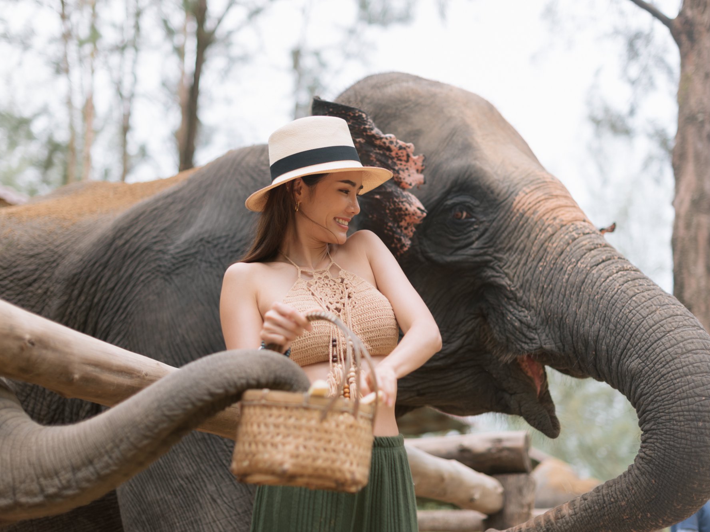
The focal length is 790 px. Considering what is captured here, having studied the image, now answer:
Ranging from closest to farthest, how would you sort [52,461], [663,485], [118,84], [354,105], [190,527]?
[52,461], [663,485], [190,527], [354,105], [118,84]

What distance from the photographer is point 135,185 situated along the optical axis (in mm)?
4204

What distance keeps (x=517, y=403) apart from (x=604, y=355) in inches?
27.2

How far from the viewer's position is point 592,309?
260 centimetres

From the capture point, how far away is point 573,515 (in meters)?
2.40

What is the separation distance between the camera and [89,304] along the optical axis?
10.6 ft

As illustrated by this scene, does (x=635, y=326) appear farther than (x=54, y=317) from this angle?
No

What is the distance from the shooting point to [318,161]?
1970mm

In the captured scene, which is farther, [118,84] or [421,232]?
[118,84]

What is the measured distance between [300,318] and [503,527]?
4.53 m

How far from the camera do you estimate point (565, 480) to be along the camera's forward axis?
30.3 ft

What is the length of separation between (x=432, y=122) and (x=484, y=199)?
0.43m

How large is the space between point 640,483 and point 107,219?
2.50m

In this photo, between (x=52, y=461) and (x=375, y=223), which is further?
(x=375, y=223)

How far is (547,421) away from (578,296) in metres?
0.76

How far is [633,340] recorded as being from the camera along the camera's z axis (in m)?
2.43

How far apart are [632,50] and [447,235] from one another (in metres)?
2.85

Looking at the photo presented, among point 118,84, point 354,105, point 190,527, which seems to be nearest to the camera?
point 190,527

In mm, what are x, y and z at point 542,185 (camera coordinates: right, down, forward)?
(718, -309, 3014)

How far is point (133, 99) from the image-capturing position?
12096 mm

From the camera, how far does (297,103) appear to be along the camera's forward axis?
38.1ft

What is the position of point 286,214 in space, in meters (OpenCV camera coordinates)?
(-0.18, -0.14, 2.12)

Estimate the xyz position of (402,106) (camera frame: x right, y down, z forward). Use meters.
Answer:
(0.20, -0.68, 3.37)
